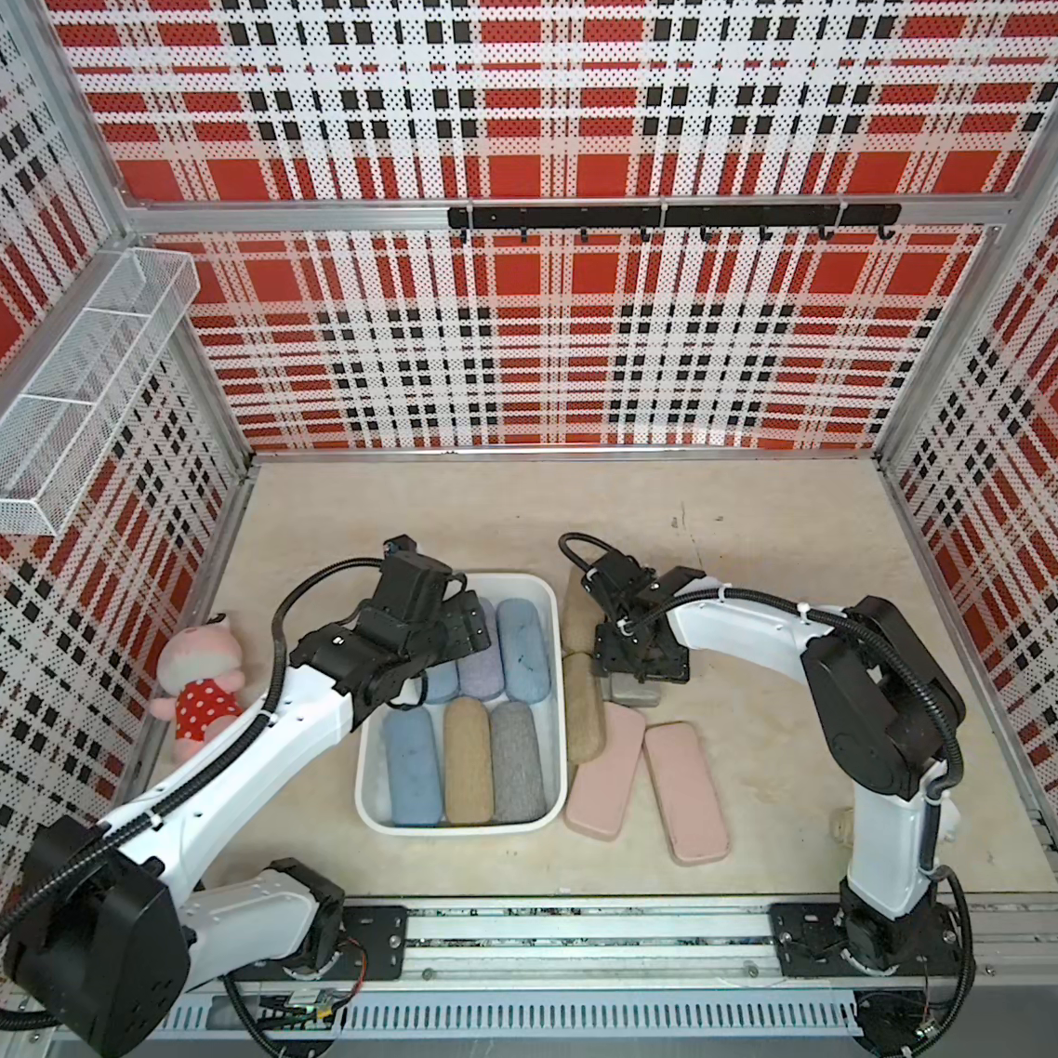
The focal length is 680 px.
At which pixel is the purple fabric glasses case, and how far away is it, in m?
(481, 676), 0.922 m
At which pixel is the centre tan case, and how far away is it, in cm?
(468, 762), 84.4 cm
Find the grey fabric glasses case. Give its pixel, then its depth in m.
(518, 796), 0.818 m
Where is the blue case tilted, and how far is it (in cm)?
(440, 681), 91.8 cm
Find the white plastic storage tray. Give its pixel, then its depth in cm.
(549, 590), 96.5 cm
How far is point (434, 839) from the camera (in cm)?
82.0
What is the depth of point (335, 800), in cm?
85.9
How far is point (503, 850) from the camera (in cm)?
81.5
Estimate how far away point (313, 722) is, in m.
0.517
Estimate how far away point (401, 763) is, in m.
0.848
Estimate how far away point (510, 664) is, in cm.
93.4
